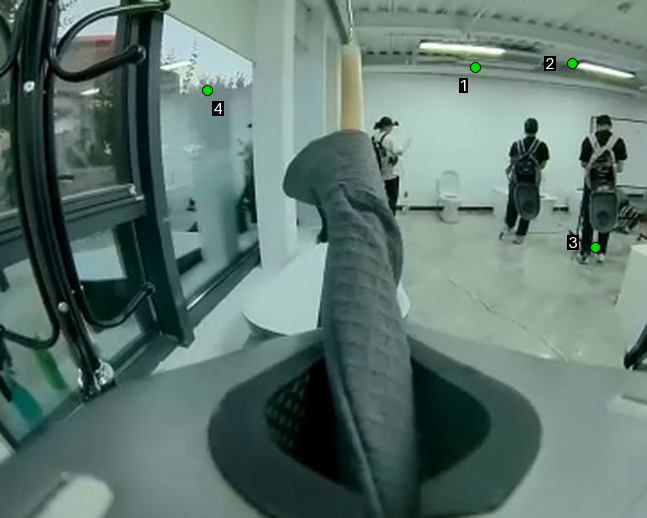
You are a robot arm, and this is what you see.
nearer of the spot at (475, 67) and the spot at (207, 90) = The spot at (207, 90).
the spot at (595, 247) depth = 2.2 m.
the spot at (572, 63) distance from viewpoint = 2.5 m.
